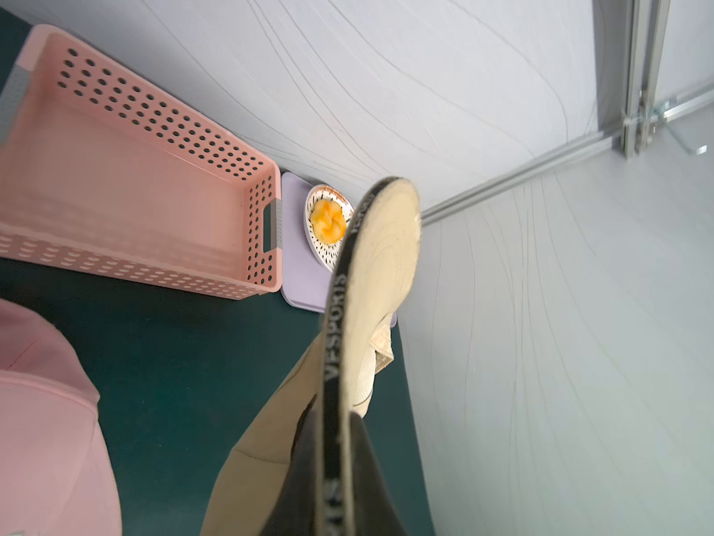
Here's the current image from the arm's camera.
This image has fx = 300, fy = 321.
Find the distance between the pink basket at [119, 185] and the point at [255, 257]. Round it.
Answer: Around 19 centimetres.
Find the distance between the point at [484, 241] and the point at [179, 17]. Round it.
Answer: Around 73 centimetres.
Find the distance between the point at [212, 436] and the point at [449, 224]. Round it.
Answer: Around 73 centimetres.
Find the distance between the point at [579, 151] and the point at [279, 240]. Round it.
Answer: Around 68 centimetres.
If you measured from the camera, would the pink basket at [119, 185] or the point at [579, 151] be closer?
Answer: The pink basket at [119, 185].
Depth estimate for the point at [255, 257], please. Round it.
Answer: Around 44 centimetres.
